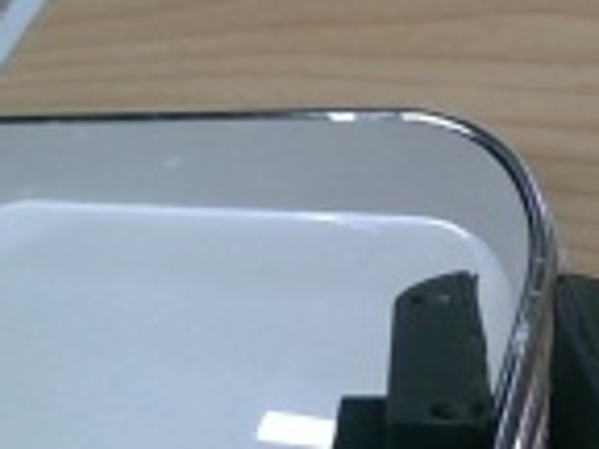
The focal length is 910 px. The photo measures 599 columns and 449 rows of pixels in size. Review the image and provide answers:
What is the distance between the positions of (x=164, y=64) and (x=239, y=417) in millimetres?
110

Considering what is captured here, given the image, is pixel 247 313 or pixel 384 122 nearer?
pixel 384 122

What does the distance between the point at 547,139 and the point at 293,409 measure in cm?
6.8

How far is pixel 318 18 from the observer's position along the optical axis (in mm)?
217

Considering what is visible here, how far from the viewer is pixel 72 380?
177mm

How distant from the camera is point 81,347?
18.1 cm

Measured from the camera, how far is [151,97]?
0.228 meters

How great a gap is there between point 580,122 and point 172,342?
0.281 ft

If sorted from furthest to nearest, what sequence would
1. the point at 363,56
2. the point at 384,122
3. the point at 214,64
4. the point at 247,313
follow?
the point at 214,64 → the point at 363,56 → the point at 247,313 → the point at 384,122

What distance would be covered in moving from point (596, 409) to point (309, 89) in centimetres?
13.8

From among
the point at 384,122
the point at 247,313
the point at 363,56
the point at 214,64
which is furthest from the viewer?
the point at 214,64

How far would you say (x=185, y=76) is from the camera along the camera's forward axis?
226mm

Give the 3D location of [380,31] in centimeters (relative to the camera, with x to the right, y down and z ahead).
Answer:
(1.9, -4.3, 20.4)

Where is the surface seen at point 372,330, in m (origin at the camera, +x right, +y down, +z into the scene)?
(0.012, 0.018, 0.150)

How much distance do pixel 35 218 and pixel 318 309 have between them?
75mm

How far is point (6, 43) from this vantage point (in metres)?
0.273

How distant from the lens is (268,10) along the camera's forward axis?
0.746 ft

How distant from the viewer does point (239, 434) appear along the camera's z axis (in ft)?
0.488

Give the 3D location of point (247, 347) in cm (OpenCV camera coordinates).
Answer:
(-0.9, 2.2, 16.3)

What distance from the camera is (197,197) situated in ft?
0.608

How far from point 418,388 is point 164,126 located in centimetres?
10.9

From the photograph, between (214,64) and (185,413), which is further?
(214,64)
